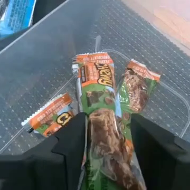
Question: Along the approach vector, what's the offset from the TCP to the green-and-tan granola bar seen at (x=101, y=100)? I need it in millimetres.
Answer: 7mm

